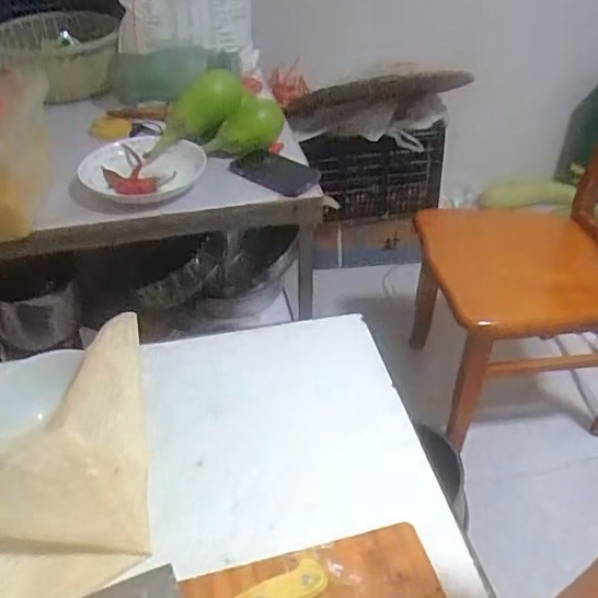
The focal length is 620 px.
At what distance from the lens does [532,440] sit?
1.561 metres

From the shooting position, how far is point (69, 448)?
0.571 metres

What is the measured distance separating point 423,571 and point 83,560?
1.001ft

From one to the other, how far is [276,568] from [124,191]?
64.6cm

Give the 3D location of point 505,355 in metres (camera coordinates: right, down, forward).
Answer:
(0.509, 0.139, 1.537)

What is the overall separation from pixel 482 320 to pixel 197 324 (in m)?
0.610

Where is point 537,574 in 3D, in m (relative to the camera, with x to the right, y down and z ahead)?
(0.494, 0.572, 1.293)

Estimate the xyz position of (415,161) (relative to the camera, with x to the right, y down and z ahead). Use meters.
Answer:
(0.361, -0.425, 1.929)

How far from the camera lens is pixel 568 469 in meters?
1.484

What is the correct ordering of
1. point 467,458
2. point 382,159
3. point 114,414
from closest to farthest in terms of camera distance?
point 114,414
point 467,458
point 382,159

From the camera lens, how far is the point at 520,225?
5.240 ft

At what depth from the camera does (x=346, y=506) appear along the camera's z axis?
64.2 cm

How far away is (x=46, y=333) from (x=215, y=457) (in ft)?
1.894

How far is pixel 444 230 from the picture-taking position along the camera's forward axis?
158.6 centimetres

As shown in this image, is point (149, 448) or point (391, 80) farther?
point (391, 80)

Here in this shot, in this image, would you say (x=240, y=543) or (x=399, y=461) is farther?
(x=399, y=461)

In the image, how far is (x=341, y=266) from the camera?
85.42 inches

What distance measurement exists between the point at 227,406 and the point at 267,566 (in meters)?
0.223

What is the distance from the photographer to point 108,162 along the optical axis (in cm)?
105.0

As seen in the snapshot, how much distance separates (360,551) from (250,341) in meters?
0.318

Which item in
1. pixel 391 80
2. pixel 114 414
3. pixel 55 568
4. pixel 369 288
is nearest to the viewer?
pixel 55 568

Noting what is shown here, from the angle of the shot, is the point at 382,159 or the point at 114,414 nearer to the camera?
the point at 114,414

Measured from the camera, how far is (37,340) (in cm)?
112.1
